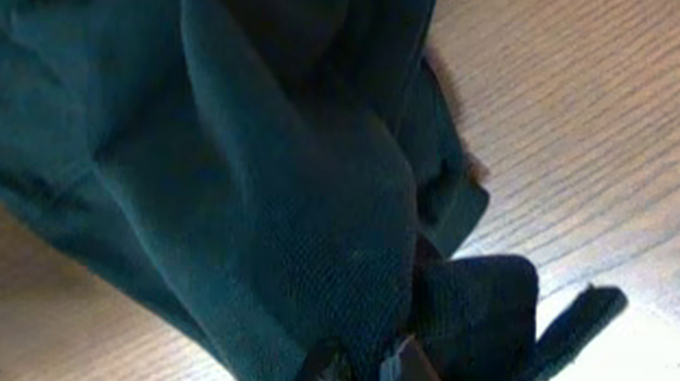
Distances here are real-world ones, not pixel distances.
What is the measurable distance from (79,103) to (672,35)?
0.27 meters

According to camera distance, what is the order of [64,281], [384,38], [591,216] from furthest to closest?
[64,281] → [591,216] → [384,38]

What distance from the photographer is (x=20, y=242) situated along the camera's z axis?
1.198 ft

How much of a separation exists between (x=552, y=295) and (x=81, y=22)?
0.828ft

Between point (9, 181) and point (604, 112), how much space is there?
0.923 ft

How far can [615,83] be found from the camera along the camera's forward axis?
0.31 metres

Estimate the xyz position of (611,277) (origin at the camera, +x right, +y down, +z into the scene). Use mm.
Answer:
(128, 41, 334)

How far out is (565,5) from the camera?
0.31 metres

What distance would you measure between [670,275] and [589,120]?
0.273ft

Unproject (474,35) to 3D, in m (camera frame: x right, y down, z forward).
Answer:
(0.061, -0.070, 0.315)

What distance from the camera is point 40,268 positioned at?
367mm

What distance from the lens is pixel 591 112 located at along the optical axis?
1.040 feet

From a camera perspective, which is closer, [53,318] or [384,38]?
[384,38]

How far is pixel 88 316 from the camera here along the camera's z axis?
37.0 cm

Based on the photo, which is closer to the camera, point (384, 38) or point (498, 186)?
point (384, 38)

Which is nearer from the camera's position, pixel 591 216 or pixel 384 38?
pixel 384 38

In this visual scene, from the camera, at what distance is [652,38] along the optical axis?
1.005ft

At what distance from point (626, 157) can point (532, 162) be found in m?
0.04

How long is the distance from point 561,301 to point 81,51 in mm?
251

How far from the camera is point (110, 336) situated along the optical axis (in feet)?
1.22

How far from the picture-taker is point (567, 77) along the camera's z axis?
0.32 metres

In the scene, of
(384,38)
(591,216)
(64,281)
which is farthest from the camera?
(64,281)

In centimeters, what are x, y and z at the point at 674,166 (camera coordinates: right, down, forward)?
(15.3, -1.1, 31.8)
